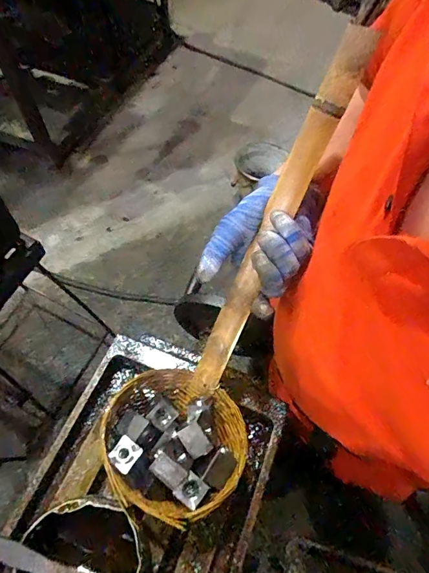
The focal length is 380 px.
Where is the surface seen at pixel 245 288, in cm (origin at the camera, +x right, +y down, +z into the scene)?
(3.1, 0.2, 37.1)

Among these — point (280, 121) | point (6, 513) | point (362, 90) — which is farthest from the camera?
point (280, 121)

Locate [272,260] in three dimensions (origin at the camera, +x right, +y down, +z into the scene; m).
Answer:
(0.053, -0.023, 0.344)

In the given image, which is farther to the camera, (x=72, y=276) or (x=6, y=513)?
(x=72, y=276)

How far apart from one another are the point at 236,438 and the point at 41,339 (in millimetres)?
1205

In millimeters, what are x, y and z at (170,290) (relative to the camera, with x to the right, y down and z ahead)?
(-179, 14, 1526)

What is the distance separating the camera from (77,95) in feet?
7.137

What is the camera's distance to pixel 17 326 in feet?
4.601

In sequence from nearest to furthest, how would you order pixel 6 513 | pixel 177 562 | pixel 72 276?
pixel 177 562 → pixel 6 513 → pixel 72 276

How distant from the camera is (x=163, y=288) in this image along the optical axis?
153.1 cm

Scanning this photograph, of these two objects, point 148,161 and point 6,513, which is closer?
point 6,513

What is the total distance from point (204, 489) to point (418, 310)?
0.844ft

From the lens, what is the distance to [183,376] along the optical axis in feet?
1.364

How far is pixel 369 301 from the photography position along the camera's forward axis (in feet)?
0.873

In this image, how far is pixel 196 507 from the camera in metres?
0.345

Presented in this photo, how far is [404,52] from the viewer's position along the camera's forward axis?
258 mm

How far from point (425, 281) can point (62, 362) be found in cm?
136.4

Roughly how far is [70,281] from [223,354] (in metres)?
1.242

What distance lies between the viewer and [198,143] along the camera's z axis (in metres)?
2.019

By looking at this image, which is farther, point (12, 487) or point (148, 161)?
point (148, 161)

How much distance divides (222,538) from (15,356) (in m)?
1.183

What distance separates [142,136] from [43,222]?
27.10 inches

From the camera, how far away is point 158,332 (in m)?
1.380
